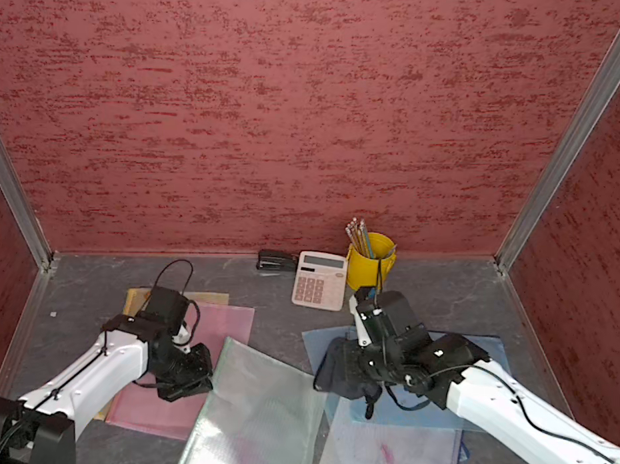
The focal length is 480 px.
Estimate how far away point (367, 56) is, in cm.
87.0
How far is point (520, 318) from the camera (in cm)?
117.2
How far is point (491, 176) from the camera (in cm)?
107.9
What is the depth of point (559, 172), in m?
1.048
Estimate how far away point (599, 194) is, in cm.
95.0
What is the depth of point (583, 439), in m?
0.464
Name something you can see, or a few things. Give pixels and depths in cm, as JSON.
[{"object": "pencils in mug", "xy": [357, 232], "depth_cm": 105.6}, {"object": "black stapler", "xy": [269, 261], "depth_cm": 120.4}]
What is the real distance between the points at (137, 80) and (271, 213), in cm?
41.3
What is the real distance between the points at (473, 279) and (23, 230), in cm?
110.4
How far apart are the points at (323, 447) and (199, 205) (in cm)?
61.0
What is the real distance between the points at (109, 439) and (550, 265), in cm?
103.5
